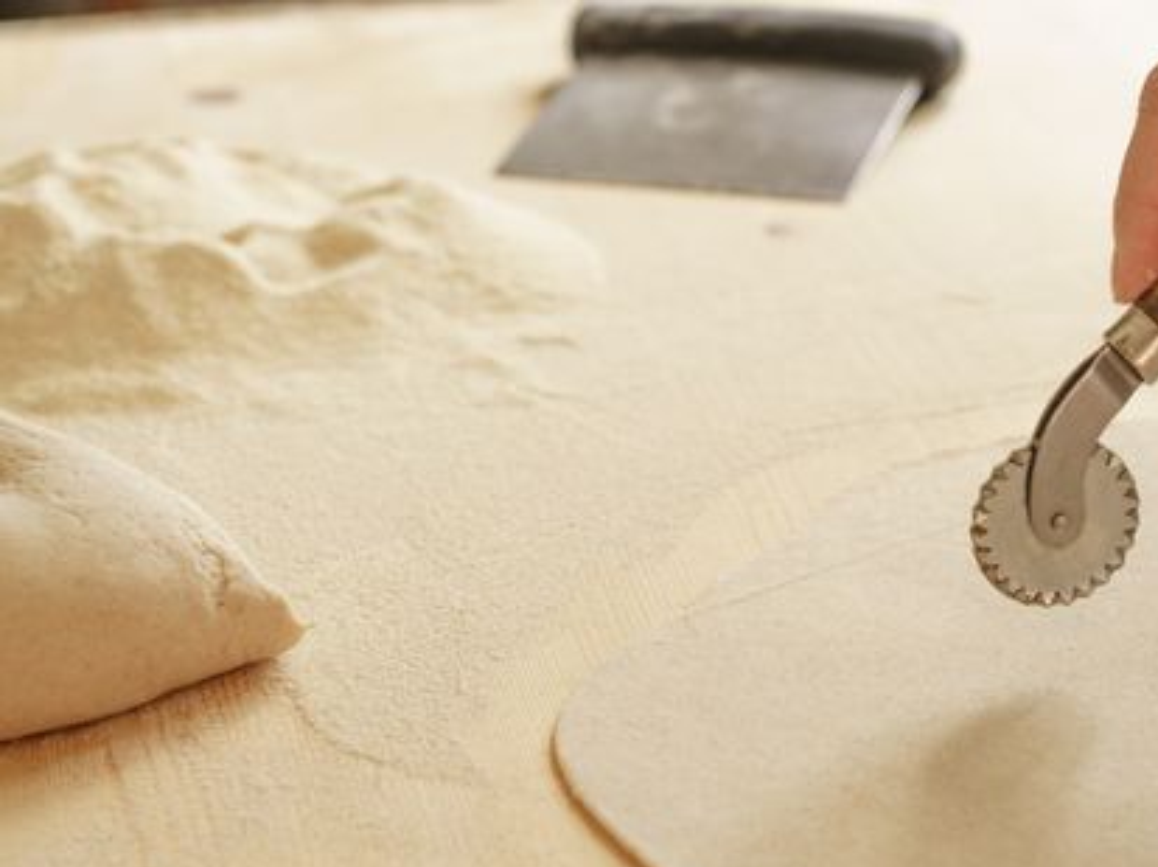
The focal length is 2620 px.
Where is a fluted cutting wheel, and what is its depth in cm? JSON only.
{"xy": [1044, 559], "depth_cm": 55.0}
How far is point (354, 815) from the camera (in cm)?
52.2
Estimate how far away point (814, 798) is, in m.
0.519
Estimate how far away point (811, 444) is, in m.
0.644
